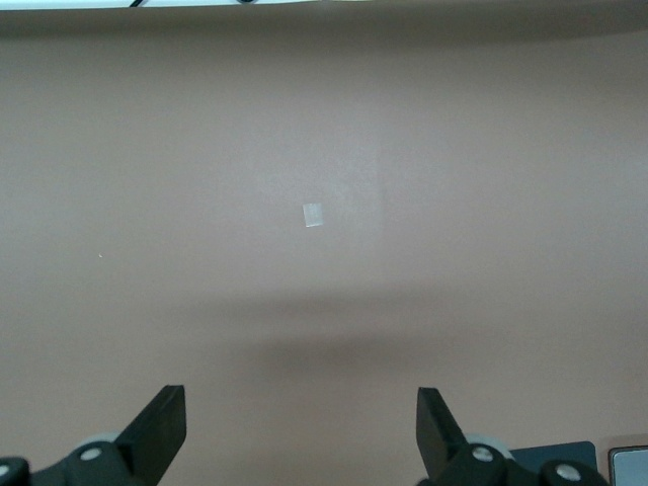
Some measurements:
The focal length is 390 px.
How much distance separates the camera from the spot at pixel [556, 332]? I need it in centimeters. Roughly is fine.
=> 54 cm.
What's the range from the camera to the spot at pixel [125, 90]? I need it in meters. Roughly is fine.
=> About 0.52 m.
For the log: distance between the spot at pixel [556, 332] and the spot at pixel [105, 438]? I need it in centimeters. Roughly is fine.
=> 65 cm or so.
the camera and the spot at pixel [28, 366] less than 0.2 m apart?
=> No.
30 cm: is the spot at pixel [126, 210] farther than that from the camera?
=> Yes.
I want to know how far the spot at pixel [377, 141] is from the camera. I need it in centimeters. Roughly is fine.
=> Close to 53 cm.
